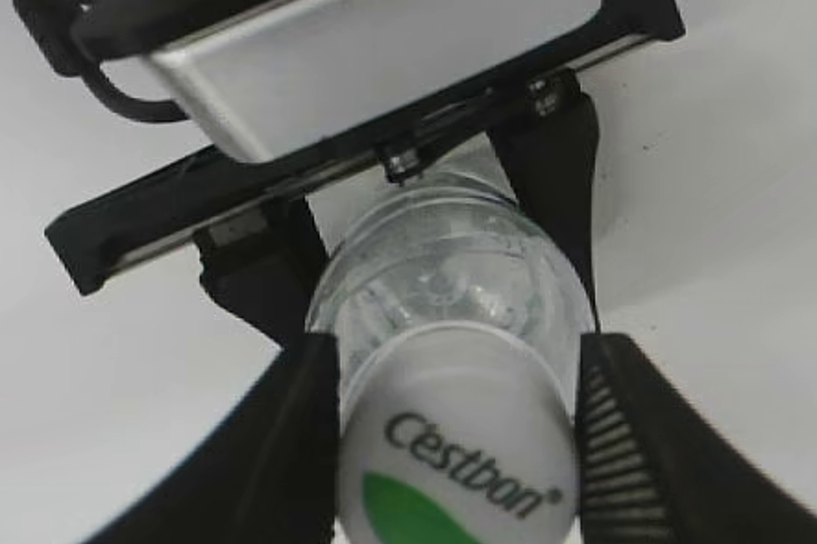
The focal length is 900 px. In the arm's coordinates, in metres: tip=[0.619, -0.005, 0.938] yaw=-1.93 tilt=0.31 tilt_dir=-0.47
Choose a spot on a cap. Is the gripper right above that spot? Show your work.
Cap: at (457, 485)
Going straight down, the gripper lands at: (461, 402)
Gap right in the picture ≈ -0.001 m
Gap up in the picture ≈ -0.003 m
Picture right, in the arm's axes = (cos(yaw), sin(yaw)) = (cos(-1.93), sin(-1.93)) = (-0.352, -0.936)
Picture up, in the arm's axes = (-sin(yaw), cos(yaw)) = (0.936, -0.352)
Move = gap right × picture right + gap up × picture up = -0.001 × (-0.352, -0.936) + (-0.003) × (0.936, -0.352) = (-0.002, 0.002) m
Goal = tip + move = (0.619, -0.005) + (-0.002, 0.002) = (0.617, -0.003) m
Distance to move = √((-0.002)² + 0.002²) = 0.003 m
Lined up (within 0.02 m)? 0.003 < 0.02, so yes
